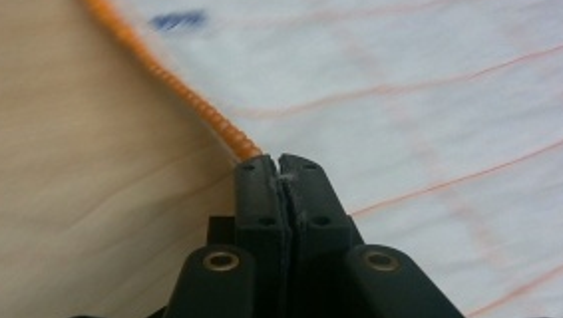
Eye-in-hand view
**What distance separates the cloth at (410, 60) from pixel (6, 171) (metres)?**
Around 0.172 m, point to point.

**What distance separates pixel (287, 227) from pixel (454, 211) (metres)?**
Around 0.104 m, point to point.

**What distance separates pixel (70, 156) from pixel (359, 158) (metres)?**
Around 0.103 m, point to point.

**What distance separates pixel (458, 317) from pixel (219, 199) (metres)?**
Around 0.090 m, point to point.

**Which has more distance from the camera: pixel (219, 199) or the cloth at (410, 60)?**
The cloth at (410, 60) is the more distant one.

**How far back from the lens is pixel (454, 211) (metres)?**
About 0.167 m.

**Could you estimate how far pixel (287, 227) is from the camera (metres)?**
That's 0.085 m.

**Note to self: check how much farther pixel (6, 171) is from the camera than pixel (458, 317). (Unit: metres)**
Something like 0.061 m.

